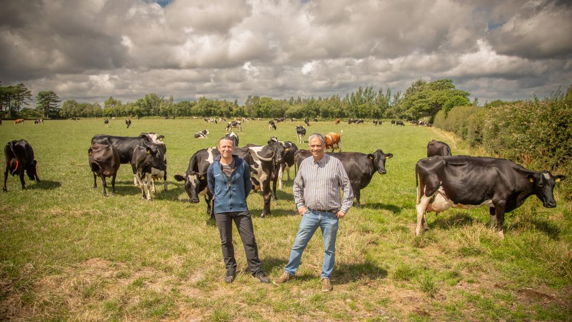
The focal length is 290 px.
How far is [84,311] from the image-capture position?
438 cm

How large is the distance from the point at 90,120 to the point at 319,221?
88873 mm

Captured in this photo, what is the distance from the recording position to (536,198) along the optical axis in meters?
9.13

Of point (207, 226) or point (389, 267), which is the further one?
point (207, 226)

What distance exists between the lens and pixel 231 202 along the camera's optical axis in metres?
5.14

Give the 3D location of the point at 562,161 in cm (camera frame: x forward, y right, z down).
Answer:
(975, 919, 2)

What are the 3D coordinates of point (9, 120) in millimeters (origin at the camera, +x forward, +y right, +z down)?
(69125, -65168, -9441)

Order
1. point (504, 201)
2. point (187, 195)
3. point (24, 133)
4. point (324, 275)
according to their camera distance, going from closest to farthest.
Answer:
point (324, 275) < point (504, 201) < point (187, 195) < point (24, 133)

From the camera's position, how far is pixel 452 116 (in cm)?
4103

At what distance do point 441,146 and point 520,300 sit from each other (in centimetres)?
994

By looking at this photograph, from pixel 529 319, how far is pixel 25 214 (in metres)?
11.7

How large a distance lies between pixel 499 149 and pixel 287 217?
12.7 metres

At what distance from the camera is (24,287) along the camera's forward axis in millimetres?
4852

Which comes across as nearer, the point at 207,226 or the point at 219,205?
the point at 219,205

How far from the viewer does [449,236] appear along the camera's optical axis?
711cm

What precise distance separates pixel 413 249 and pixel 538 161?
23.8 feet

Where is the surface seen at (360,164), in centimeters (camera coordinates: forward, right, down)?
(992, 253, 12)

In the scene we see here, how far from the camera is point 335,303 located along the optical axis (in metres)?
4.71

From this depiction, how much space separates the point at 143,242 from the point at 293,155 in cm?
810

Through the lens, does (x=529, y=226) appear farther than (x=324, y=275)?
Yes

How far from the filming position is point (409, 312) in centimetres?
448

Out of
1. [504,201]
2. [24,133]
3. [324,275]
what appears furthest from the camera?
[24,133]

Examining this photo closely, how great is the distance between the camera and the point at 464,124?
28.5m
